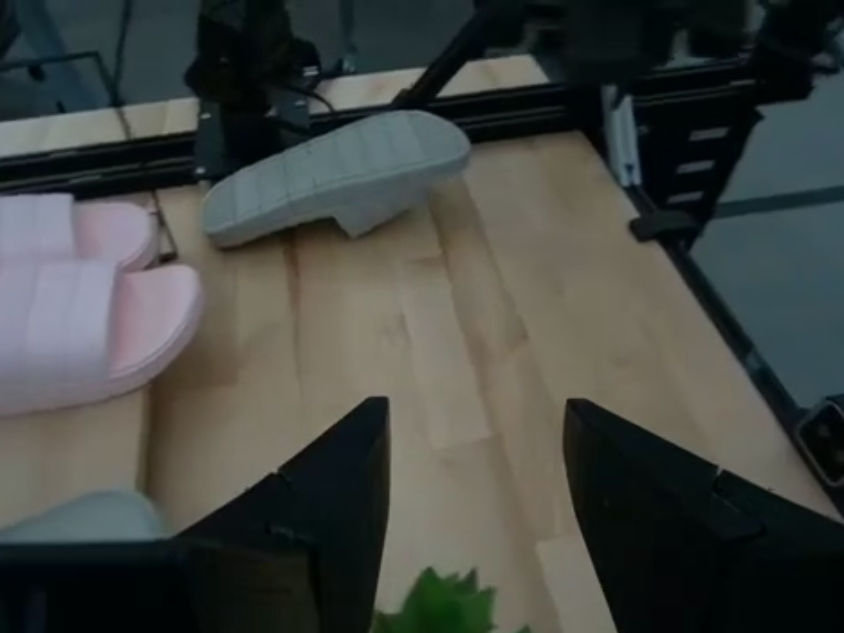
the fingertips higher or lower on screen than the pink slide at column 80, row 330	lower
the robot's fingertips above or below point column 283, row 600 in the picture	above
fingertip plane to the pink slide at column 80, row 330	25.0 cm
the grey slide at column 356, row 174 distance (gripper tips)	43.6 cm
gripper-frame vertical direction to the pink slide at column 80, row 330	down
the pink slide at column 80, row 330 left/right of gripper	left
